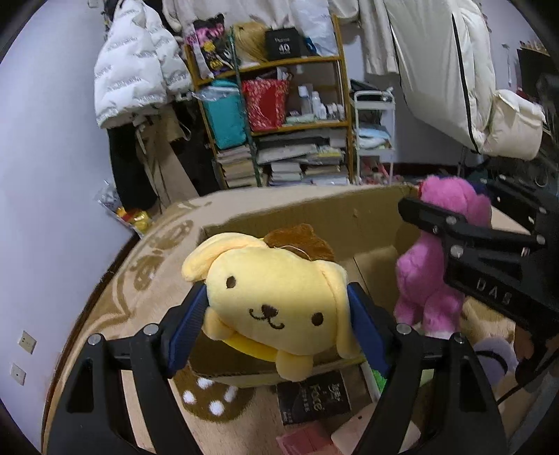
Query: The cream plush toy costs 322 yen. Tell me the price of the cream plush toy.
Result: The cream plush toy costs 322 yen.
Query: How far off is the cluttered wooden shelf at (280, 122) from the surface at (423, 211)?
Result: Approximately 95.2 centimeters.
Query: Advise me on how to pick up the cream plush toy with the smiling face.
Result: Grip it gently around the middle of its soft body and lift slowly so it doesn't slip.
Query: Depth to the open cardboard box at (314, 213), please.
Result: I'd say 22.4 centimeters.
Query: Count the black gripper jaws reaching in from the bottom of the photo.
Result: There are two black gripper jaws.
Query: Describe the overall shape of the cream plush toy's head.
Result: Rounded, wide oval
Query: Please identify which of the black packet at (314, 403) and the yellow dog plush at (276, 297) is nearest the camera.
Result: The yellow dog plush is closer.
Query: Give me the range from the camera to the cluttered wooden shelf at (280, 122).
Result: The camera is 92.8 centimeters from the cluttered wooden shelf at (280, 122).
